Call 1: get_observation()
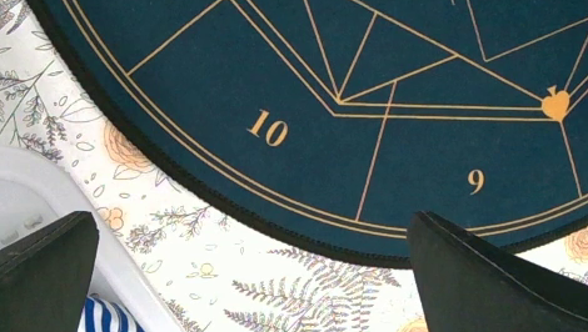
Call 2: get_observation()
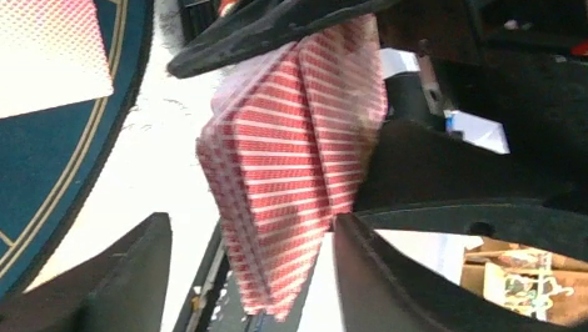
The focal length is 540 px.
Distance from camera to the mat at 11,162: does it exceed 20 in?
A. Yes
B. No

B

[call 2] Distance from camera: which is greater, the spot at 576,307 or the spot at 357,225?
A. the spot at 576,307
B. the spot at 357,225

A

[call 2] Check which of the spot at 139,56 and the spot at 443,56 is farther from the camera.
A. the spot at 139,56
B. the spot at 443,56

A

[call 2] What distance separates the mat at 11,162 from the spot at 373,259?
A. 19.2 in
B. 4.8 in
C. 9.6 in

C

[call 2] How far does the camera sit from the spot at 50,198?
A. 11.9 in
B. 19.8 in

A

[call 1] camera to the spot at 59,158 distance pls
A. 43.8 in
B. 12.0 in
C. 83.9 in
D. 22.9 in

B

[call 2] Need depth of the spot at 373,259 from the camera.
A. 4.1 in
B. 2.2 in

A

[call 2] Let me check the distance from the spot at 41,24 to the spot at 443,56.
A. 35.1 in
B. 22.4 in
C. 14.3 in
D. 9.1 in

D

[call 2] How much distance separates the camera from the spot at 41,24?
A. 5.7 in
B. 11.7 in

B

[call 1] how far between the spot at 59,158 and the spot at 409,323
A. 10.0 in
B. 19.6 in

A

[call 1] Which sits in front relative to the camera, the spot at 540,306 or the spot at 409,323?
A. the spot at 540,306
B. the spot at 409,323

A

